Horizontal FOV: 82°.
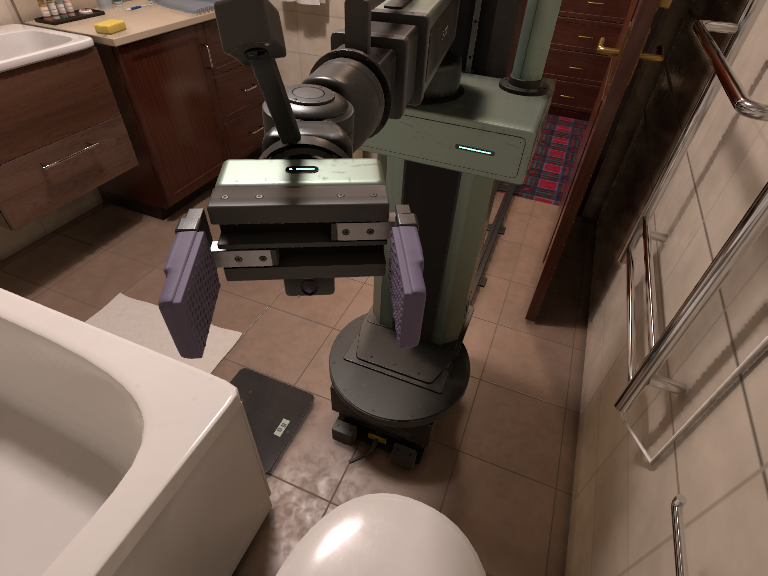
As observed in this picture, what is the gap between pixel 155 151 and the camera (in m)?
2.000

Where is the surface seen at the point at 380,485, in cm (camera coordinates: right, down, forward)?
(-1.0, 58.5, 130.0)

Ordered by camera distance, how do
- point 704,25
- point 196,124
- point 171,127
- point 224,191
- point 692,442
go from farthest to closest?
point 196,124, point 171,127, point 704,25, point 692,442, point 224,191

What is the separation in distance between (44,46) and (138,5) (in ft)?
1.856

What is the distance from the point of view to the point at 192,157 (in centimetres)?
222.8

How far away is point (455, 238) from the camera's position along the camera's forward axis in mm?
1106

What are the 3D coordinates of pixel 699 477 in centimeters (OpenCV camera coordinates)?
(47.9, 28.8, 66.7)

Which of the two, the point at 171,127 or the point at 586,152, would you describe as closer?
the point at 586,152

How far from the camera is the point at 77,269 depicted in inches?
77.02

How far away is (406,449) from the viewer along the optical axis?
1.321 metres

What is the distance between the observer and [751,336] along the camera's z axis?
25.37 inches

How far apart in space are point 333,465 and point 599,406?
81.6 cm

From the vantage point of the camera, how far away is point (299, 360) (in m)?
1.629

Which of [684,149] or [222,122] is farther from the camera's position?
[222,122]

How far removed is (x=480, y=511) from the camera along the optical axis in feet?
4.120

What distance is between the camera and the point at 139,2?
84.56 inches

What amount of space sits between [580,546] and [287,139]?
1.237 m

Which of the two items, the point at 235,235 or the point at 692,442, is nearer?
the point at 235,235

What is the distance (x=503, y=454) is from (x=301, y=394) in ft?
2.253

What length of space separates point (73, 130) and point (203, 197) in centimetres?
78.0

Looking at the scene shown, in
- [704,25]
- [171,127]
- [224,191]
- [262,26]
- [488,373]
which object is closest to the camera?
[262,26]

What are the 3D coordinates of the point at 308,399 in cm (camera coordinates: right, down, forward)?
(-25.5, 37.6, 148.1)

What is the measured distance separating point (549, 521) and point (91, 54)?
7.404 ft
